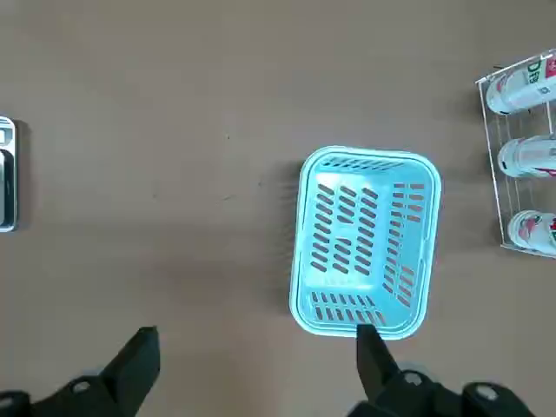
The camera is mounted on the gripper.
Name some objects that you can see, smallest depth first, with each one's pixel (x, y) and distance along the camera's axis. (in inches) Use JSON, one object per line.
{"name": "white bottle", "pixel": [525, 88], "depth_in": 19.6}
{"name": "white bottle", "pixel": [536, 155], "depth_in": 20.0}
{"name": "white bottle", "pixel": [529, 229], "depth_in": 21.6}
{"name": "light blue plastic basket", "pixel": [367, 224], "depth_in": 24.2}
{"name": "white wire rack", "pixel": [512, 195], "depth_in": 24.6}

